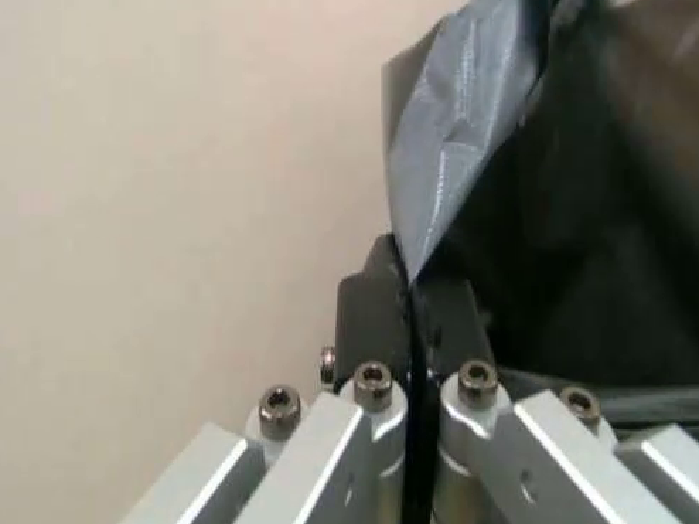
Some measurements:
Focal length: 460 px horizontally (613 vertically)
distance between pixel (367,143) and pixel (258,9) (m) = 0.104
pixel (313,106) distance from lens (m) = 0.334
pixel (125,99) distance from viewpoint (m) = 0.316
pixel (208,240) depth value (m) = 0.331
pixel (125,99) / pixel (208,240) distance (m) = 0.090
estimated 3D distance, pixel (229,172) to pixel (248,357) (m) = 0.102
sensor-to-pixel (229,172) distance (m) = 0.329
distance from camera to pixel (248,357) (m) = 0.342
